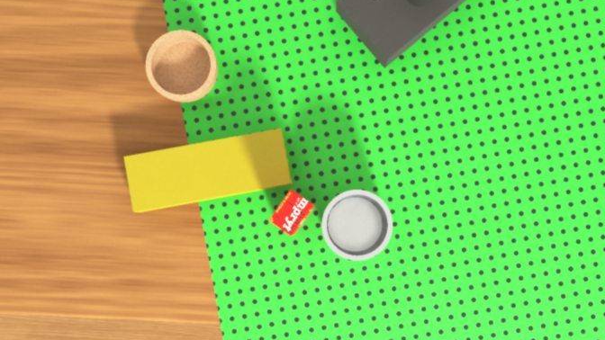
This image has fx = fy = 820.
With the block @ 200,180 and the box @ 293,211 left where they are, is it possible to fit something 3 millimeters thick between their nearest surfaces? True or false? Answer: True.
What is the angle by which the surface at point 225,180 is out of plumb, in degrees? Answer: 90°.
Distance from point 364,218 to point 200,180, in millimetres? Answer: 117 millimeters.
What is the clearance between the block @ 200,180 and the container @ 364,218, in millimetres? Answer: 29 millimeters.
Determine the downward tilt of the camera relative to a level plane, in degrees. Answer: 86°.
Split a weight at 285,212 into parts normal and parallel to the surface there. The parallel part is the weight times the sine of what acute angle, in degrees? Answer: 0°.
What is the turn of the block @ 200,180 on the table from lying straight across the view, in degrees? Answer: 10°.
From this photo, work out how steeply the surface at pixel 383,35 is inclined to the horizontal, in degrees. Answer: 0°.
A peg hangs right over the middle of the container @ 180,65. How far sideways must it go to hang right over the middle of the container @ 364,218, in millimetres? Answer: 163 millimeters.
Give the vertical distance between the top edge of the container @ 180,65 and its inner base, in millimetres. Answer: 17 millimeters.
